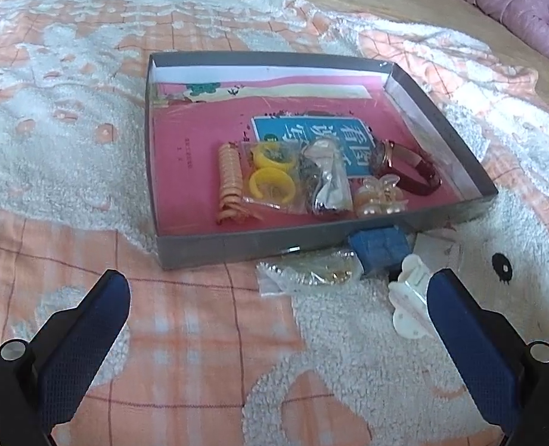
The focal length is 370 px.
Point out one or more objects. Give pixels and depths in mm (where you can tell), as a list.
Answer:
- shallow tray (449, 136): 359 mm
- peach-and-white fleece blanket (50, 165): 272 mm
- orange spiral hair tie (229, 186)
- pearl-coloured hair clip (376, 199): 287 mm

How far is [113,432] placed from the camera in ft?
0.563

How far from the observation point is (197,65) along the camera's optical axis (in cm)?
36.0

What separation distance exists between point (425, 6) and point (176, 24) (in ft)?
2.339

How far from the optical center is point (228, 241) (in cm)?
23.3

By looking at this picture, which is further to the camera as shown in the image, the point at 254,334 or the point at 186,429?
the point at 254,334

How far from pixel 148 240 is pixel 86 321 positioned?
0.179 metres

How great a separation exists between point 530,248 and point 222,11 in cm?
54.8

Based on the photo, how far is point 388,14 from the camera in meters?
0.653

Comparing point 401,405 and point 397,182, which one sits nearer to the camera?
point 401,405

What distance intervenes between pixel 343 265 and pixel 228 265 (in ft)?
0.259

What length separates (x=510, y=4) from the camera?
32.85 inches

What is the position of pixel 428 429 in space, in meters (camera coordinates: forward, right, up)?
(0.203, 0.101, -0.142)

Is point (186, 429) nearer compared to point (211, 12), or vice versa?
point (186, 429)

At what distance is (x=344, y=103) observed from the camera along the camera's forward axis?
0.399m

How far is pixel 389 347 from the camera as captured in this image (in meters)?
0.235

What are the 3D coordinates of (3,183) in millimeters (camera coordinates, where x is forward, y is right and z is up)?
(250, -231, 25)

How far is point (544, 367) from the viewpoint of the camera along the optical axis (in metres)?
0.060
